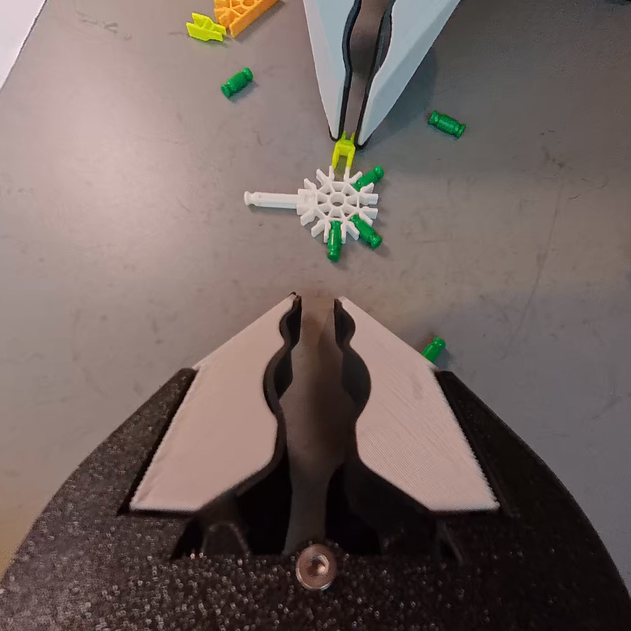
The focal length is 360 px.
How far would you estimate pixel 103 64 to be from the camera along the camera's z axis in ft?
0.671

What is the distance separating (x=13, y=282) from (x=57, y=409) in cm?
6.3

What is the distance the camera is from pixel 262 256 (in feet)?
0.554

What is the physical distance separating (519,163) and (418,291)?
8.7 cm

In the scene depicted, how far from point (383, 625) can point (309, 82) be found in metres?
0.225

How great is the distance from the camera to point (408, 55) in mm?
154

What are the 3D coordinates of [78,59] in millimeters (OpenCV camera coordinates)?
(-126, -135, 206)

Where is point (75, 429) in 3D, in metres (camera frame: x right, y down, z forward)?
(-0.097, 0.047, 0.145)

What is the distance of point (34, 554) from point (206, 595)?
3.1cm

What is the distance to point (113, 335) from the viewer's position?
158 mm

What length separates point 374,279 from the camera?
0.538 feet

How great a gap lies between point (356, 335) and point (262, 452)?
0.050 meters

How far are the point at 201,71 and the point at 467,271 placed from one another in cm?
17.4

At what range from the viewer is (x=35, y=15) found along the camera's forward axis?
0.215 meters

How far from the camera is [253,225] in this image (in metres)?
0.174

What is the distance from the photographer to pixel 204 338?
6.17 inches

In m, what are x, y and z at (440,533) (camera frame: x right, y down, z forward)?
(0.022, 0.038, 0.059)

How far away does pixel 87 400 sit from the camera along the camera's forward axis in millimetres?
149
